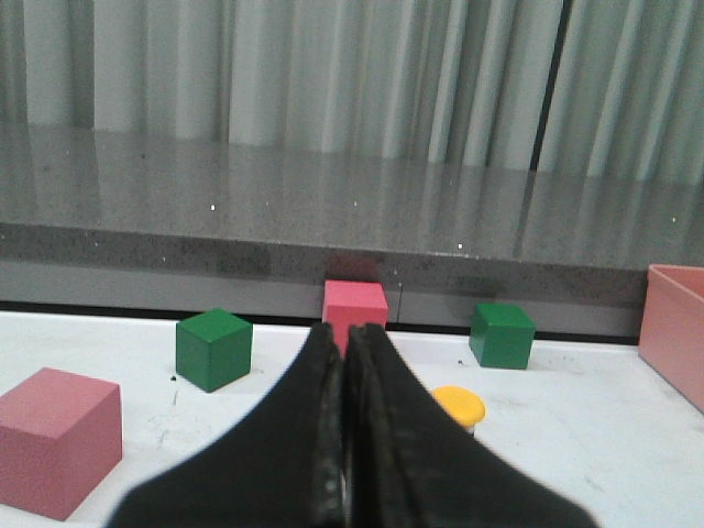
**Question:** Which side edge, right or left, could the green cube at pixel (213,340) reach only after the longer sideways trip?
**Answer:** right

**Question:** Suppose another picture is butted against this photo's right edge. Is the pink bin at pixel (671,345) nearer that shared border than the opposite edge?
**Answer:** yes

